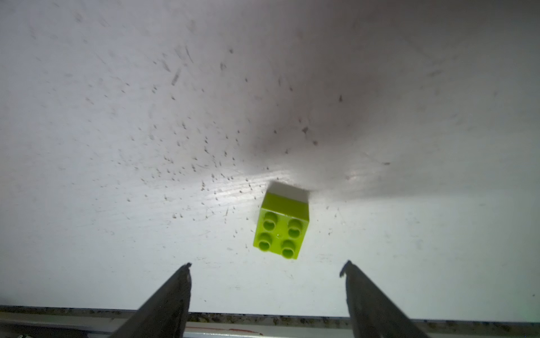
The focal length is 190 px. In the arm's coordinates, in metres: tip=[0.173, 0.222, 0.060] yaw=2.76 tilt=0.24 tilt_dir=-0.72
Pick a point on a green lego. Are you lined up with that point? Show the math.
Green lego: at (283, 216)
Where the gripper would land: (278, 228)
Gap right in the picture ≈ 0.003 m
Gap up in the picture ≈ 0.009 m
Picture right, in the arm's axes = (cos(yaw), sin(yaw)) = (cos(2.76), sin(2.76)) = (-0.928, 0.372)
Picture up, in the arm's axes = (-sin(yaw), cos(yaw)) = (-0.372, -0.928)
Move = gap right × picture right + gap up × picture up = 0.003 × (-0.928, 0.372) + 0.009 × (-0.372, -0.928) = (-0.006, -0.007) m
Target = tip + move = (0.173, 0.222) + (-0.006, -0.007) = (0.167, 0.215) m
Distance to move = √((-0.006)² + (-0.007)²) = 0.009 m
Lined up (within 0.02 m)? 0.009 < 0.02, so yes
